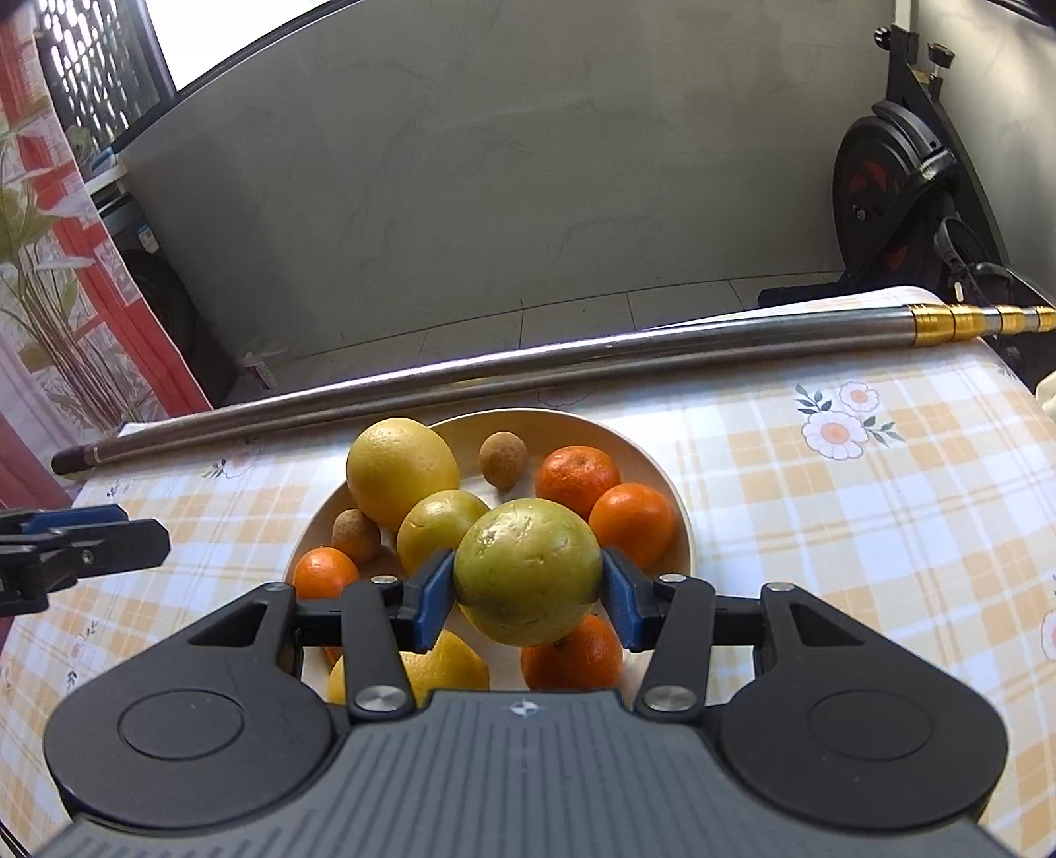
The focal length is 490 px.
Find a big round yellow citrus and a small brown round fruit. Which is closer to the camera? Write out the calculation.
Big round yellow citrus: at (397, 462), depth ≈ 22.7 cm
Small brown round fruit: at (503, 454), depth ≈ 25.2 cm
Comparison: 22.7 < 25.2
Closer: big round yellow citrus
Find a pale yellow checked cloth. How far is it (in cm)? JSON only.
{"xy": [892, 484], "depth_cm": 19.9}
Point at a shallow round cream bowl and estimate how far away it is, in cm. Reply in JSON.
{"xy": [544, 430], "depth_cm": 26.2}
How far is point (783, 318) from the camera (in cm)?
27.8
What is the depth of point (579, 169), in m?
1.09
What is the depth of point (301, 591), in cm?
20.8
